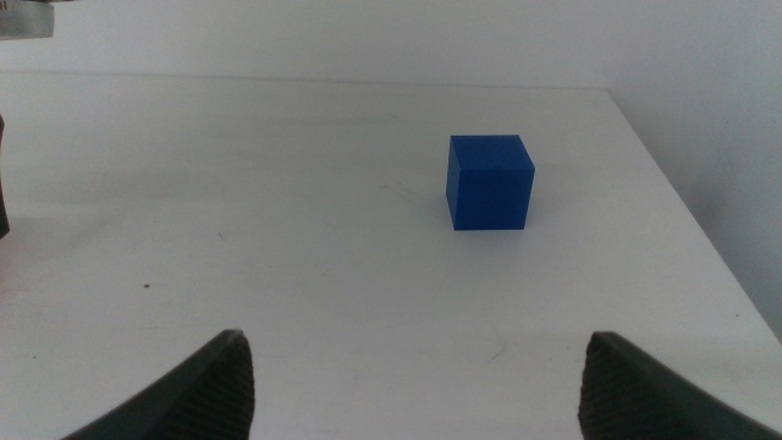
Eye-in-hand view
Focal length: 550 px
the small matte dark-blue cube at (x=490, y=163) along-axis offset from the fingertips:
26.7 cm
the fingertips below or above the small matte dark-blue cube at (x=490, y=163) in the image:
below
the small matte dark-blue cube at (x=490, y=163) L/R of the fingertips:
right
